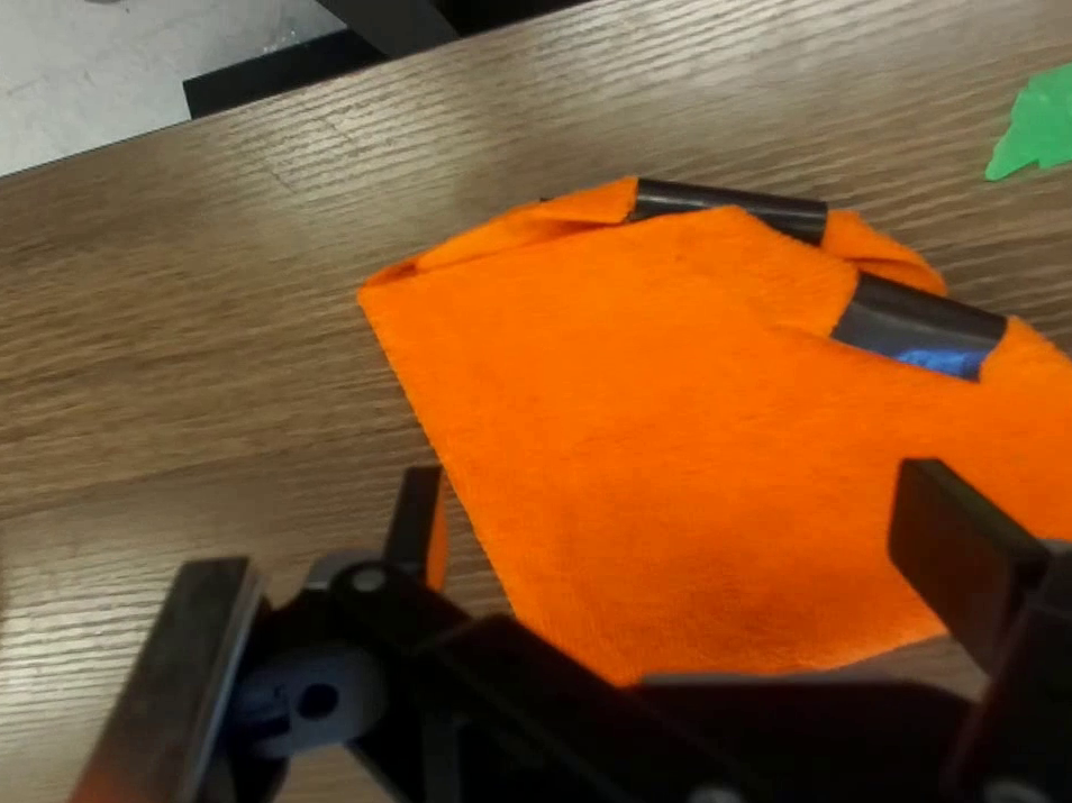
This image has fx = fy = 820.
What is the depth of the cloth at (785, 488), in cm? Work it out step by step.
True span ≈ 13.7 cm
Edges: (674, 215), (855, 659)
Apparent span = √((855 - 674)² + (659 - 215)²) = 479 px
Depth = focal length × true span / apparent span = 820 × 13.7 / 479 = 23.5 cm
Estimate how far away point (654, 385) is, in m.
0.24
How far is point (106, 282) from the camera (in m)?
0.27
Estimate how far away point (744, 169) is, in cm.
23.4
